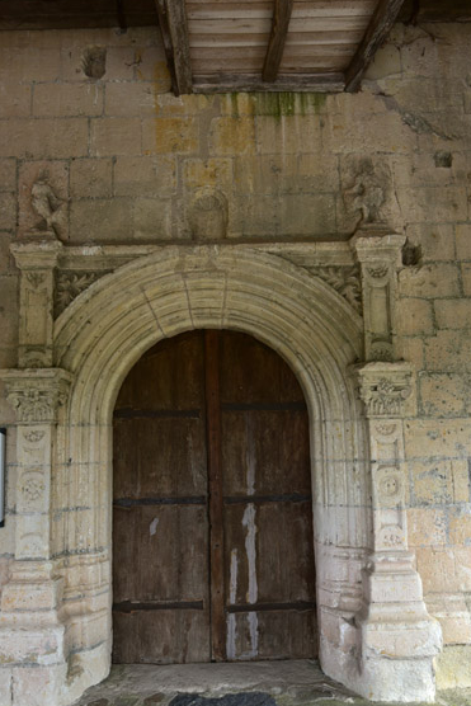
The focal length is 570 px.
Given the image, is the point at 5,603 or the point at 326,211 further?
the point at 326,211

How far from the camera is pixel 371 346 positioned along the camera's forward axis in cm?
336

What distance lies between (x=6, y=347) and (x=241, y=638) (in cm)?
232

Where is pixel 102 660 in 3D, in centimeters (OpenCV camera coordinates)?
(-78, 179, 322)

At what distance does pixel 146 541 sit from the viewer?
3.61 metres

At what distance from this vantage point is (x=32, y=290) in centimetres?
338

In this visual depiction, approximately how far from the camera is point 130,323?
352cm

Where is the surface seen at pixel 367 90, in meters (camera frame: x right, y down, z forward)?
(0.84, -1.67, 3.78)

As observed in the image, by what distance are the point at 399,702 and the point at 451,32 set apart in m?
4.06

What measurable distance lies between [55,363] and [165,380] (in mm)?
780

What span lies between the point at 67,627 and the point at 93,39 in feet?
11.8

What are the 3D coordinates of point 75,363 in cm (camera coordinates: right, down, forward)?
(-95, 7, 339)

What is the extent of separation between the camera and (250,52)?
3480 mm

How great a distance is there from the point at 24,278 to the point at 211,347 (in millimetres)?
1247

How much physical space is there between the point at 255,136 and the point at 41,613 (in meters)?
3.07

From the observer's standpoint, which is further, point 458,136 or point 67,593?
point 458,136

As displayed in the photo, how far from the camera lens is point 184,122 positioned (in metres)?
3.69

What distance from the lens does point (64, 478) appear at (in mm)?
3261

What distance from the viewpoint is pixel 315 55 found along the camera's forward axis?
3.52 meters

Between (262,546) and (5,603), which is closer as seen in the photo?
(5,603)

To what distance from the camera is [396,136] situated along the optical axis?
3724 millimetres
